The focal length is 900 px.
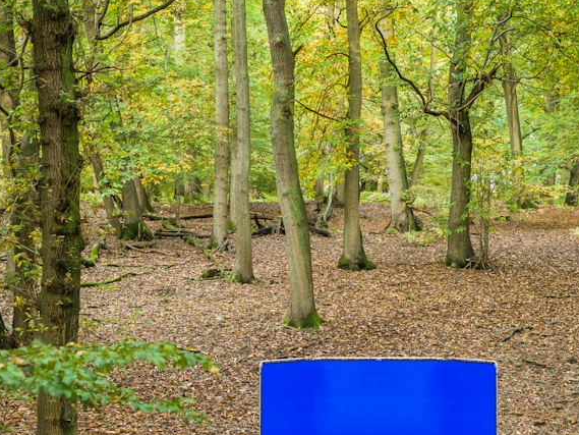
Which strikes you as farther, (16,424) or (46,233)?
(16,424)

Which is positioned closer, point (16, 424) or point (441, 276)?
point (16, 424)

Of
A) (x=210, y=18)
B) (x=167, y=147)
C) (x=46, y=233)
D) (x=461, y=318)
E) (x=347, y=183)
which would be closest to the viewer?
(x=46, y=233)

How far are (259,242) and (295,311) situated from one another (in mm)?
8781

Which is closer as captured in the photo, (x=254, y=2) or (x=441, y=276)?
(x=441, y=276)

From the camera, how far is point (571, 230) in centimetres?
2191

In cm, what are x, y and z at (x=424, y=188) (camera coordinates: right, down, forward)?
(421, -87, 2751)

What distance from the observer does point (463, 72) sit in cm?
1537

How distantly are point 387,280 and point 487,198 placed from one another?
7.88ft

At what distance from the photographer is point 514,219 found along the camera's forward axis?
78.4 ft

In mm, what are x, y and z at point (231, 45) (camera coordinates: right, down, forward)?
(-1551, -4743, 25461)

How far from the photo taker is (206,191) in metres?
36.5

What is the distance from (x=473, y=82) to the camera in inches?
624

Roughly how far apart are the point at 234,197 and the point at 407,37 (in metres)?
4.96

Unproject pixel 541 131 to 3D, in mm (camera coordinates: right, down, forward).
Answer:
(8572, -2901, 29897)

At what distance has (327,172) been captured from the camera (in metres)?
19.5

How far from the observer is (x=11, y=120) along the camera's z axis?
7.89 m

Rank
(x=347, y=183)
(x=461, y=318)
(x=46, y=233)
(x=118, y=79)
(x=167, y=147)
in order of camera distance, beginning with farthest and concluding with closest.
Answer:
(x=167, y=147) → (x=347, y=183) → (x=461, y=318) → (x=118, y=79) → (x=46, y=233)

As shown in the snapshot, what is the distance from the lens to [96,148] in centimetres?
1094

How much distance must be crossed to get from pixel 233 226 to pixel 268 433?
1048 centimetres

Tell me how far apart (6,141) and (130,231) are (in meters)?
6.86

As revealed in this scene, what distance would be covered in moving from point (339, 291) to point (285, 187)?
273 centimetres

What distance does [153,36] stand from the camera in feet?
64.0
